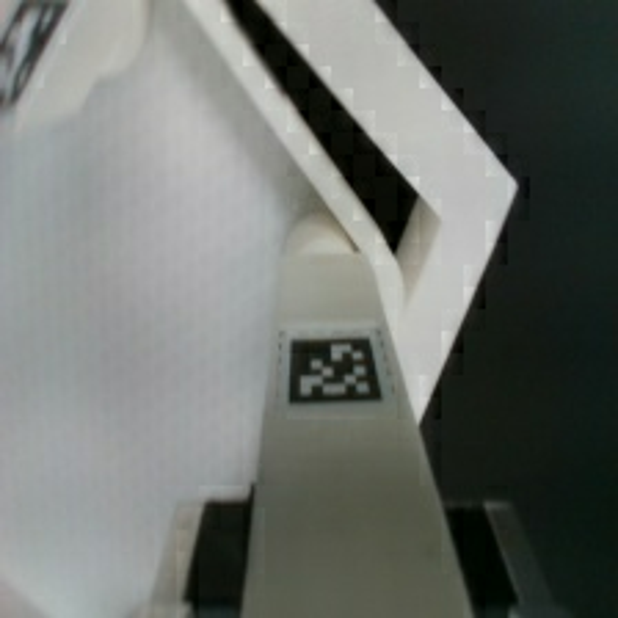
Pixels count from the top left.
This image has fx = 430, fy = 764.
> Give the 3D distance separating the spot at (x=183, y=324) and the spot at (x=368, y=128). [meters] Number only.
0.095
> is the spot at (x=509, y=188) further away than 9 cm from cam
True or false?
True.
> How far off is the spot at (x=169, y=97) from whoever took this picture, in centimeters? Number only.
17.5
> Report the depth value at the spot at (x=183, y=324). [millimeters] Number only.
193
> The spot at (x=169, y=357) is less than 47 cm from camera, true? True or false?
True.
